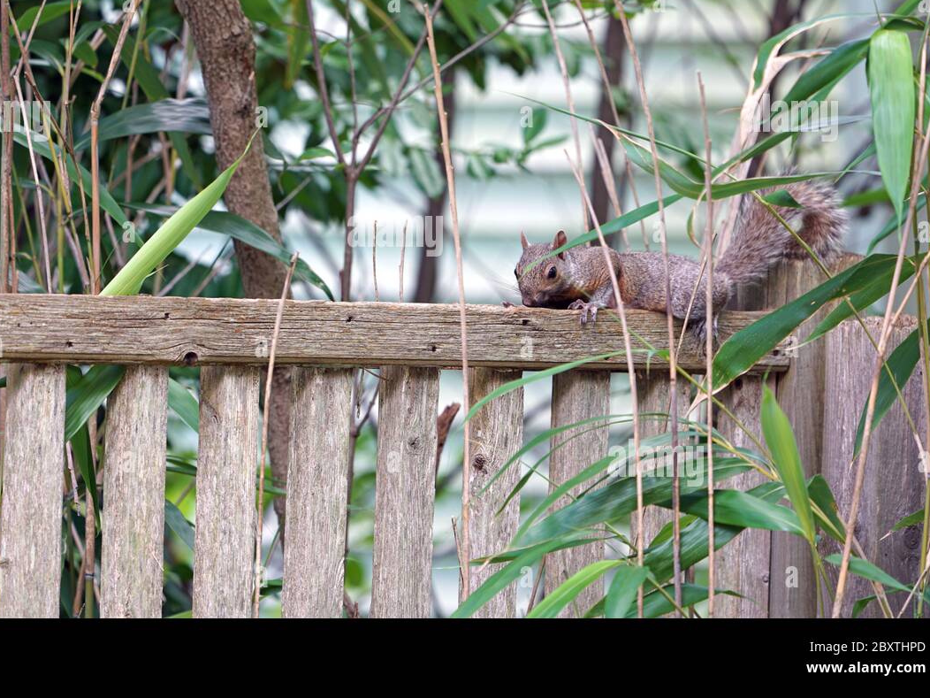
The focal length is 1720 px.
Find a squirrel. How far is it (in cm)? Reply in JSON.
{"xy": [686, 273], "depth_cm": 208.5}
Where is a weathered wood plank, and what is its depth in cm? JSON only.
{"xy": [805, 426], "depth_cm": 187.0}
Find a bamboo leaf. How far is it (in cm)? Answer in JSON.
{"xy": [892, 109], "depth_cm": 140.7}
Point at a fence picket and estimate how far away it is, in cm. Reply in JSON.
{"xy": [885, 454], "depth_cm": 183.5}
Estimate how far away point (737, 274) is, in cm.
196.0
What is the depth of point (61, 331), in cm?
161.6
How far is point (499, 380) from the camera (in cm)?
177.7
